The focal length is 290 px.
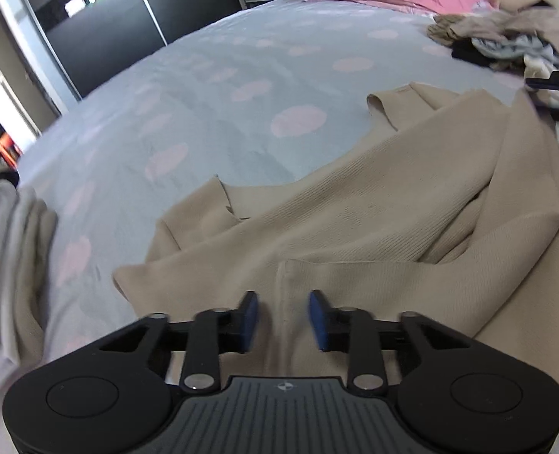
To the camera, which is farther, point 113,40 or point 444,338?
point 113,40

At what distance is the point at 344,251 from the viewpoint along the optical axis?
182mm

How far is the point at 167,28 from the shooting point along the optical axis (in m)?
1.709

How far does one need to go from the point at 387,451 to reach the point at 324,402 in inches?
0.73

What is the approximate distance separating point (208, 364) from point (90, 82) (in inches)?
94.63

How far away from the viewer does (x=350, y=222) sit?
20.3 cm

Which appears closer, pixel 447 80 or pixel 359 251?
pixel 359 251

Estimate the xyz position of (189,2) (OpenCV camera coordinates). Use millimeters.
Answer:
(-716, -1750, 1659)

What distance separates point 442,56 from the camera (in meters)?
0.388

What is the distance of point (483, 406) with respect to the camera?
4.2 centimetres

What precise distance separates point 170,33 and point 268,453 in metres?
2.451

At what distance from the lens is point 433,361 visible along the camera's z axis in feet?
0.202

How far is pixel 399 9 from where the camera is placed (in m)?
0.625

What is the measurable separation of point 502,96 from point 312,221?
34.0 cm

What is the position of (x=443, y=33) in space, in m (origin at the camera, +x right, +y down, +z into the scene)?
(0.322, -0.384, 0.404)

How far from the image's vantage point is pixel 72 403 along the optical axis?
42 millimetres

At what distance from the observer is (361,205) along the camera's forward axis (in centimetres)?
20.9

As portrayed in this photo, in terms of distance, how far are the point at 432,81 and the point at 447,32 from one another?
0.194 metres

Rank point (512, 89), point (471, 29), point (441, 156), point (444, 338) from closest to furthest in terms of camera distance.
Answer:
point (444, 338) < point (441, 156) < point (512, 89) < point (471, 29)

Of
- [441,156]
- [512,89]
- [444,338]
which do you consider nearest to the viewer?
[444,338]

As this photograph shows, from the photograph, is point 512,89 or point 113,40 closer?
point 512,89

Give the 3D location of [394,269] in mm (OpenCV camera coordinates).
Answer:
(69, 25, 162)

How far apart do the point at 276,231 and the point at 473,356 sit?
16.9cm
